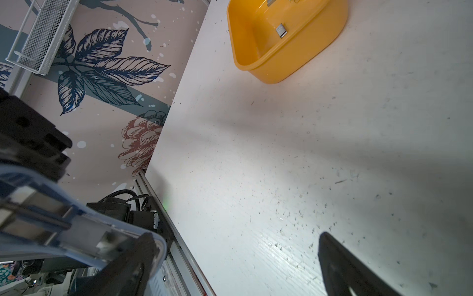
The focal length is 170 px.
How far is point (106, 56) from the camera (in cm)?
54.9
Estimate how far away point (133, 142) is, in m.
0.64
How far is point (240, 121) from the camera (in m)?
0.32
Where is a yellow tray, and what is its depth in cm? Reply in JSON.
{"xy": [266, 54], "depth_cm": 21.4}
